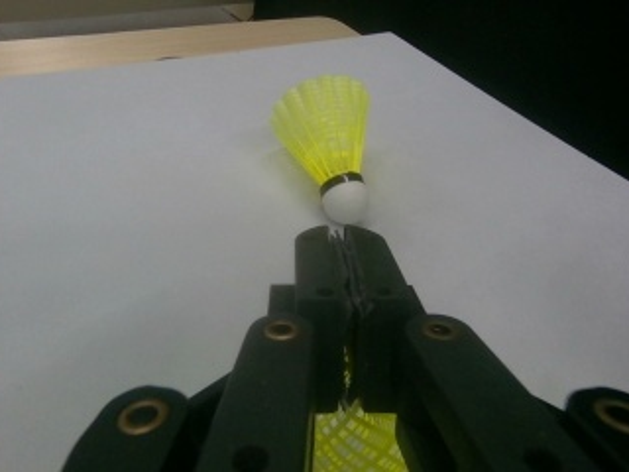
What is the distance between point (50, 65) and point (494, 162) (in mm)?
370

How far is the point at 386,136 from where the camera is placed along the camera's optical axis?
331 millimetres

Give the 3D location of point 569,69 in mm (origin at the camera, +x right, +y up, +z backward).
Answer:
(302, 198, -518)

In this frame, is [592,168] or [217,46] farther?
[217,46]

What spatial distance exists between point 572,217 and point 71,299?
31.8 cm

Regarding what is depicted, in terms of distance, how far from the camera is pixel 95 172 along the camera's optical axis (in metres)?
0.239

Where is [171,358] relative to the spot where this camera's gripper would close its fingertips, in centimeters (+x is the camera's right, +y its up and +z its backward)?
(-6.3, -4.3, -6.0)

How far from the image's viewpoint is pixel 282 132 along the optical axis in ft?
0.859

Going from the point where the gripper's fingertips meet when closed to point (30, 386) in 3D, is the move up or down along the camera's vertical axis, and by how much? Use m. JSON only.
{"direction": "down", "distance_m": 0.049}

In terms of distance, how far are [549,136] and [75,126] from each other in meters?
0.386

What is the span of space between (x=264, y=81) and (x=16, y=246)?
0.229 m

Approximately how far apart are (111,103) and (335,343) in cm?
27.7

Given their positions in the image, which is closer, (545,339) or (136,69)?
(545,339)

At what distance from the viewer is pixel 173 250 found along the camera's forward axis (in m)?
0.212

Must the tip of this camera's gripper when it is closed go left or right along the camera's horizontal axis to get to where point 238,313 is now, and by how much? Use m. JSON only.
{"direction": "left", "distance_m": 0.039}

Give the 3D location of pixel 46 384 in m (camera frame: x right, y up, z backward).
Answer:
(-0.102, -0.056, -0.156)

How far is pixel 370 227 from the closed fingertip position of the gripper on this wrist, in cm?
14.6

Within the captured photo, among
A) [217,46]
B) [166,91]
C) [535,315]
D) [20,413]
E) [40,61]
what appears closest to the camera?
[20,413]

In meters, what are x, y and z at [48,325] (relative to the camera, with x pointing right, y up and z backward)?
(-0.111, -0.037, -0.172)

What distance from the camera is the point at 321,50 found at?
0.418m

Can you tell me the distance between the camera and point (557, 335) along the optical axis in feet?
0.752

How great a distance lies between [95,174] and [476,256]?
0.747ft

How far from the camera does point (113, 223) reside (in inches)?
8.49

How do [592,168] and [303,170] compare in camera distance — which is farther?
[592,168]

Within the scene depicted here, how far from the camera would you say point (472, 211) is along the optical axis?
0.945ft

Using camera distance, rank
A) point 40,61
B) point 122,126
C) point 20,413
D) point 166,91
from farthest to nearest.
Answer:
point 40,61
point 166,91
point 122,126
point 20,413

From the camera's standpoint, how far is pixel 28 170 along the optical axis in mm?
229
